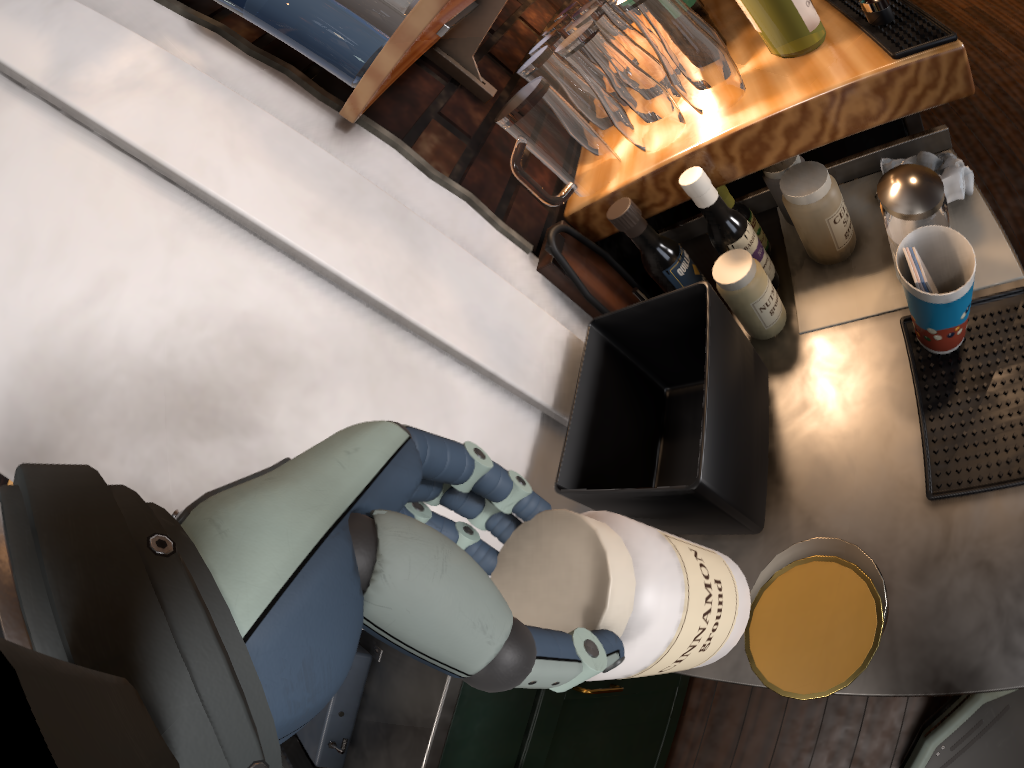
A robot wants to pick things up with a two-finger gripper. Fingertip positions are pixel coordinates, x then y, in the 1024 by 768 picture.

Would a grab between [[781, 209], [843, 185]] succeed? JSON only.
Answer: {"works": true}

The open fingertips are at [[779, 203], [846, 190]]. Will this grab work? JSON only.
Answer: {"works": true}

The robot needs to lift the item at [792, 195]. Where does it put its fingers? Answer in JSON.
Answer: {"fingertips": [[782, 215], [846, 187]]}

